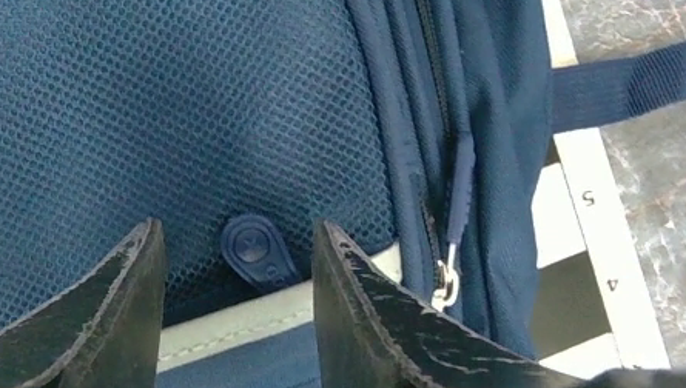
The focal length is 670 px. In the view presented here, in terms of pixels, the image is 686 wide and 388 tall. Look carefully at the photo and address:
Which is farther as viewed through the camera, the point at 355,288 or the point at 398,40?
the point at 398,40

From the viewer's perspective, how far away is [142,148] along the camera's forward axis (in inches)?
5.78

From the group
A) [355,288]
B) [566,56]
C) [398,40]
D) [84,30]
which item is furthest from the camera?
[566,56]

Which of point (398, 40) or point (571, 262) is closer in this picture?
point (398, 40)

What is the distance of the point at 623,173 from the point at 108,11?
0.222 m

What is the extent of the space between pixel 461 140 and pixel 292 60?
0.052 m

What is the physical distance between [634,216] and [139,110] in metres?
0.219

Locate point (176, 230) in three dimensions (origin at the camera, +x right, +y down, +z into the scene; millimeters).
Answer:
(-38, 8, 150)

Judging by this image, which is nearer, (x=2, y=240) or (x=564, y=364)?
(x=2, y=240)

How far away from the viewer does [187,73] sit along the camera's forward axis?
146 mm

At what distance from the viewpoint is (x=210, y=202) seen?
0.495 feet

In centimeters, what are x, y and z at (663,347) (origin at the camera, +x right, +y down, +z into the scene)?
(13.0, 6.2, 29.8)

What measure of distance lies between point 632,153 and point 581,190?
2.7 centimetres

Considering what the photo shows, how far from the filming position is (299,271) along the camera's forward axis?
158 millimetres

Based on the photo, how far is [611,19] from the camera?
278 millimetres

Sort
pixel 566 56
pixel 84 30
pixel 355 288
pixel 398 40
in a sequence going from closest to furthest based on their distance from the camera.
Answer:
1. pixel 355 288
2. pixel 84 30
3. pixel 398 40
4. pixel 566 56

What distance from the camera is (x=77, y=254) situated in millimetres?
148

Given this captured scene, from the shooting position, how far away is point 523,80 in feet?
0.644

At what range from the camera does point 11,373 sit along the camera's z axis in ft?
0.227

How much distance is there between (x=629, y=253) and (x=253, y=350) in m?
0.190

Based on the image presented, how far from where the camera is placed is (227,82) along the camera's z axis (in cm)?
14.8

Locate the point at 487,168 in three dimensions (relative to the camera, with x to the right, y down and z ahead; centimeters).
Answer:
(3.8, -0.7, 18.4)

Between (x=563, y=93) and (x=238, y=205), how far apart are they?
14.1cm
